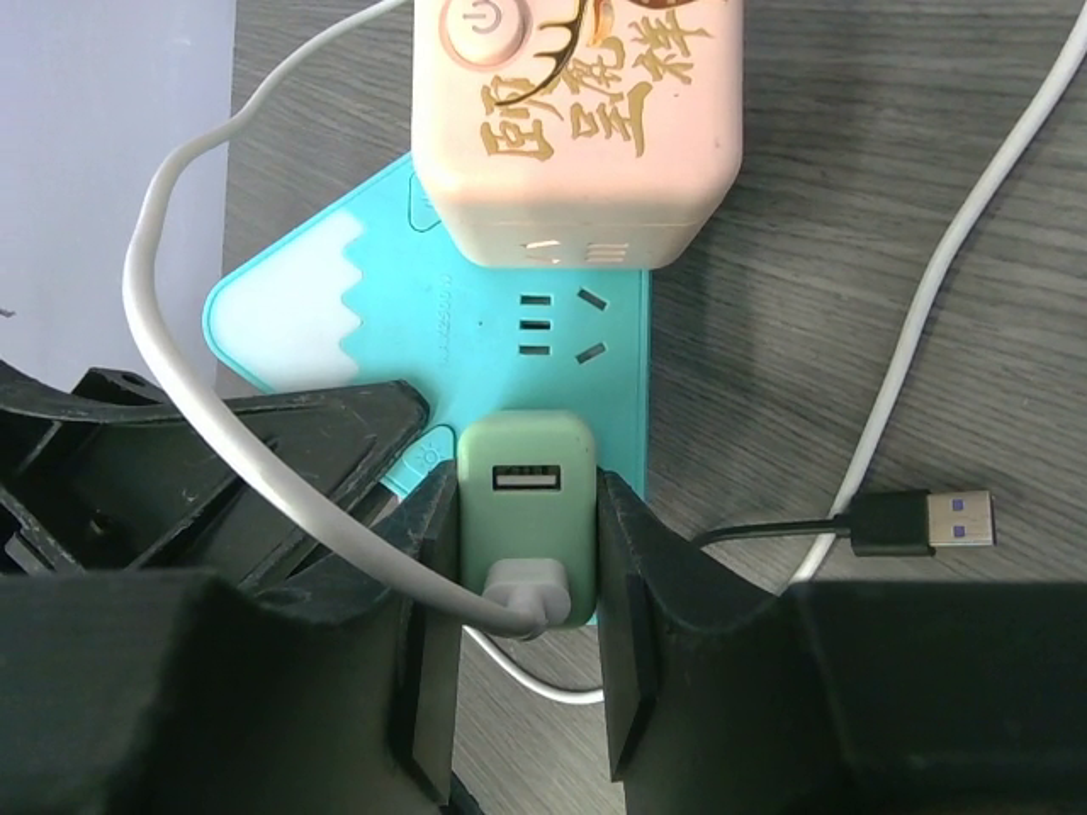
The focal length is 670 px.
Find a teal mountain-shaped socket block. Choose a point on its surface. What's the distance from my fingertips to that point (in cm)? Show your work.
Where the fingertips would meet: at (533, 487), depth ≈ 14.9 cm
Teal mountain-shaped socket block: at (391, 323), depth ≈ 16.5 cm
Forward = object depth − fingertip depth = 16.5 − 14.9 = 1.6 cm
Right of the fingertips ≈ -3.6 cm
Down from the fingertips ≈ -3.9 cm
Distance = √(forward² + right² + down²) = √(1.6² + (-3.6)² + (-3.9)²) = 5.5 cm
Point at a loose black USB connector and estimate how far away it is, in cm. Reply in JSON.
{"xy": [926, 522], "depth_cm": 14.5}
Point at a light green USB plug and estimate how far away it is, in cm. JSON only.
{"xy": [527, 510], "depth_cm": 12.1}
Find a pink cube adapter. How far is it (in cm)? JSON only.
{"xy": [580, 119], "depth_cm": 10.4}
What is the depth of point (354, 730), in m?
0.062
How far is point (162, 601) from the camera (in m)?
0.036
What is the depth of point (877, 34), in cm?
14.8
